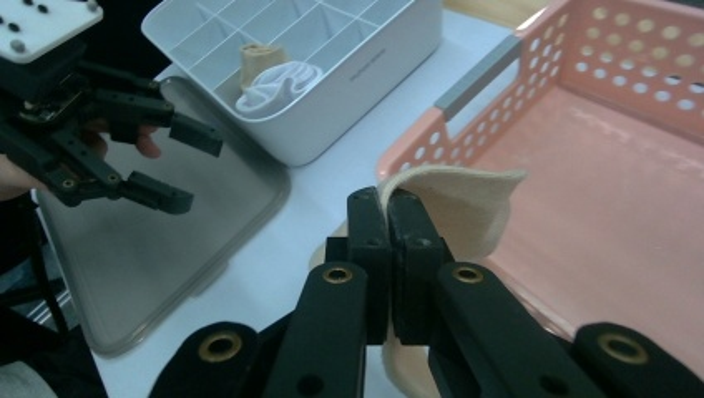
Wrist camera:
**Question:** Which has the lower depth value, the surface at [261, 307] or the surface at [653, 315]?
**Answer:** The surface at [653, 315]

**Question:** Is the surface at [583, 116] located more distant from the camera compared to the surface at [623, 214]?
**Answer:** Yep

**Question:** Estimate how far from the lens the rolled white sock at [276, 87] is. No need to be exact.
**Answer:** 30 centimeters

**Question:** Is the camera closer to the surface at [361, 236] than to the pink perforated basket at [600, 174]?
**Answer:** Yep

